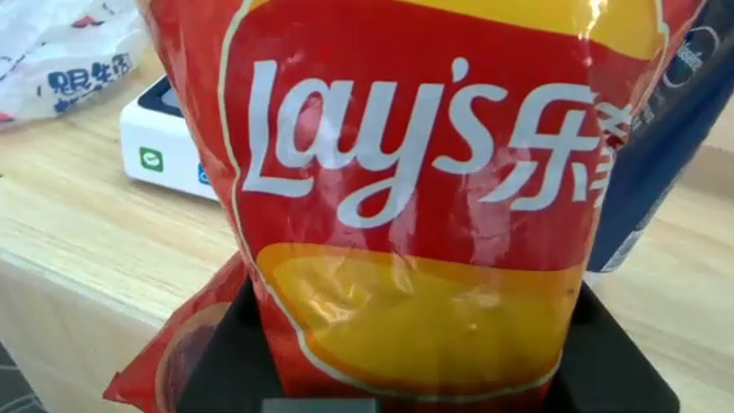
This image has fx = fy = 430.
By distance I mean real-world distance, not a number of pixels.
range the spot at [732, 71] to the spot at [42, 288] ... 15 inches
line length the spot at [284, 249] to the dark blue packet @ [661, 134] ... 9 inches
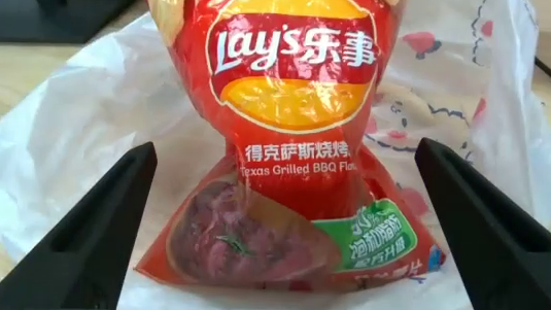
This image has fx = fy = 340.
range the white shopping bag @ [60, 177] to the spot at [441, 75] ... 10 inches
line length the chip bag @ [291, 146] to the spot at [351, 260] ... 2 inches
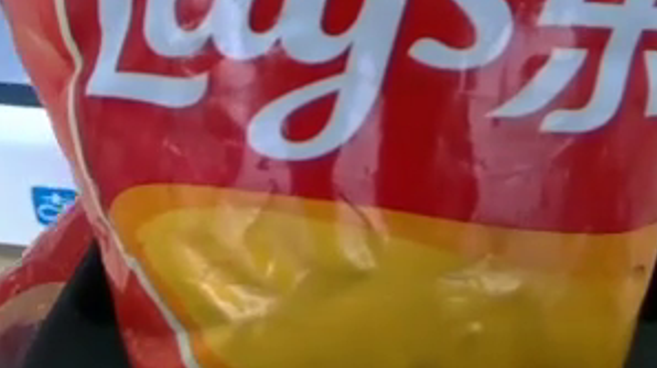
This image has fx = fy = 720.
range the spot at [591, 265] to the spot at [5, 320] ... 3 inches
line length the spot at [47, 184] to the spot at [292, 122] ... 8 inches
